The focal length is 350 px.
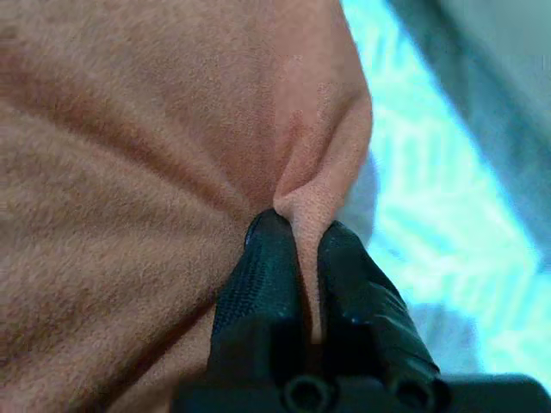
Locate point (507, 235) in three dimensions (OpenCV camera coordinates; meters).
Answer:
(0.101, 0.014, 0.152)

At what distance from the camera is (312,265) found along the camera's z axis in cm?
7.4

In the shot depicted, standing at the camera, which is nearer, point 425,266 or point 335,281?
point 335,281

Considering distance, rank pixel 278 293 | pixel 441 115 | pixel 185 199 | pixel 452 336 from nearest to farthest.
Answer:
pixel 278 293 < pixel 185 199 < pixel 452 336 < pixel 441 115

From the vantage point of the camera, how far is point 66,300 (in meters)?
0.06

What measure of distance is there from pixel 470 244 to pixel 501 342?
41 millimetres

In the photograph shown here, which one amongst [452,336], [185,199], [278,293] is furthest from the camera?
[452,336]

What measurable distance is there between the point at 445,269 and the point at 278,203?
0.10 metres

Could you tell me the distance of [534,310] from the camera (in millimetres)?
143

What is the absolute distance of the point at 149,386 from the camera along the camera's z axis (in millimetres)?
68

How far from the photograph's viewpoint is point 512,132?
0.17m

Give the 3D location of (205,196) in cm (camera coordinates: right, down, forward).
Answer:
(-1.8, -0.2, 8.8)

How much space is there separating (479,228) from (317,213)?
4.35 inches

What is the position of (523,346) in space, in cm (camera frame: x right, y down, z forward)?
(10.0, 5.7, 14.0)

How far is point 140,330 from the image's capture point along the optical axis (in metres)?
0.07

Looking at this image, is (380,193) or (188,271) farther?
(380,193)

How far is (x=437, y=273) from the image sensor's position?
0.492 ft

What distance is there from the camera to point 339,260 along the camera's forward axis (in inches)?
2.70

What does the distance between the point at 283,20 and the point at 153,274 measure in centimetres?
8.1

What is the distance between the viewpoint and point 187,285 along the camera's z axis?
75mm

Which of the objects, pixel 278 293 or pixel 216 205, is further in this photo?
pixel 216 205

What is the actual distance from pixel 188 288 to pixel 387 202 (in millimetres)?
109
